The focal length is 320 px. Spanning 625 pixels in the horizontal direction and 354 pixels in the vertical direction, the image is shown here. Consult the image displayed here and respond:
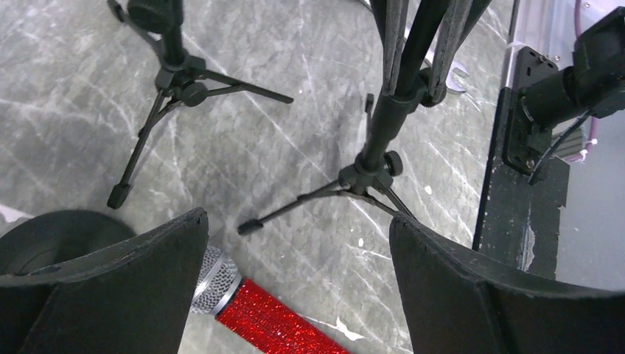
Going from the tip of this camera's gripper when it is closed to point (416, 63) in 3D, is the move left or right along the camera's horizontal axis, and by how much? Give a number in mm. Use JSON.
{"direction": "right", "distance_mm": 51}

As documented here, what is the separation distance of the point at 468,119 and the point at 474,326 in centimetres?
39.4

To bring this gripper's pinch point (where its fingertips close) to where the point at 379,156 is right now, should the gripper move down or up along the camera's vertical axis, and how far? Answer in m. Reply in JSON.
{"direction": "up", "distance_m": 0.033}

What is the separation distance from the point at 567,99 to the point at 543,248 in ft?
0.601

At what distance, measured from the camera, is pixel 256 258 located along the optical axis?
291mm

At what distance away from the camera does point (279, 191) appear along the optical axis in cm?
31.3

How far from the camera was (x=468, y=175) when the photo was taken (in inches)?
15.32

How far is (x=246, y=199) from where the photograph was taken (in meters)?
0.301

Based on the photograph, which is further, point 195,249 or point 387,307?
point 387,307

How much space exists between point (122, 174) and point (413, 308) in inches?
10.32

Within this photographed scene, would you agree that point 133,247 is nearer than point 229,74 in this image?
Yes

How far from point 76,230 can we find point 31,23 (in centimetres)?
19.3

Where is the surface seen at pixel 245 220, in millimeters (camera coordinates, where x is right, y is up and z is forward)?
(-62, -38, 296)

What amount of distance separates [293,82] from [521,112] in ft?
1.036

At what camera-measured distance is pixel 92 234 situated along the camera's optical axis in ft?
0.803

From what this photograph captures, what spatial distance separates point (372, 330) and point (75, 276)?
292 millimetres

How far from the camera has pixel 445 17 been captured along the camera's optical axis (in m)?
0.119

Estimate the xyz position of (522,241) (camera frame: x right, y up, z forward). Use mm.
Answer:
(260, -77, 388)

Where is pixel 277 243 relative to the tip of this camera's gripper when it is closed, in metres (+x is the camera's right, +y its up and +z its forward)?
(-0.026, -0.043, 0.151)

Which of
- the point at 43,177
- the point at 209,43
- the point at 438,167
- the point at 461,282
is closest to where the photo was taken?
the point at 461,282

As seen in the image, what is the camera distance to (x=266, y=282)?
0.947 ft

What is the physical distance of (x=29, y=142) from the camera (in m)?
0.258

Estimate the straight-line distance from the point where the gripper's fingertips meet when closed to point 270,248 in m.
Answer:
0.158

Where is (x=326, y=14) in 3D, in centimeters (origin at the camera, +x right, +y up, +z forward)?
(1.8, 19.8, 38.1)

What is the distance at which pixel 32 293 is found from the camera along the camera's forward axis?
0.056 metres

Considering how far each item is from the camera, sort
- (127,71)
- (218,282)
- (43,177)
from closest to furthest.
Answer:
(218,282), (43,177), (127,71)

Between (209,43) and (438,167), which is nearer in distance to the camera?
(209,43)
